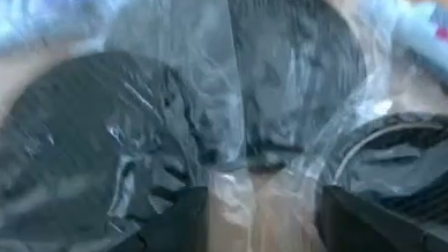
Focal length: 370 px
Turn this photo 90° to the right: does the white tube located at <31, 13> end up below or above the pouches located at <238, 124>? above
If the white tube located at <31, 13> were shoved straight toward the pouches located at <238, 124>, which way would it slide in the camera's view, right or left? right
